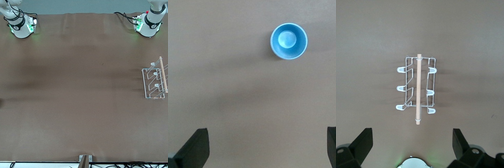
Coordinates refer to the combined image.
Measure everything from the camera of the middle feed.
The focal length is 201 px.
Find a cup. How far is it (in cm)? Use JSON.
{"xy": [289, 41], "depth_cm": 53.2}
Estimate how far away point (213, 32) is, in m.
0.531
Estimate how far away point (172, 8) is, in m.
0.523
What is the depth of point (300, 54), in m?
0.475
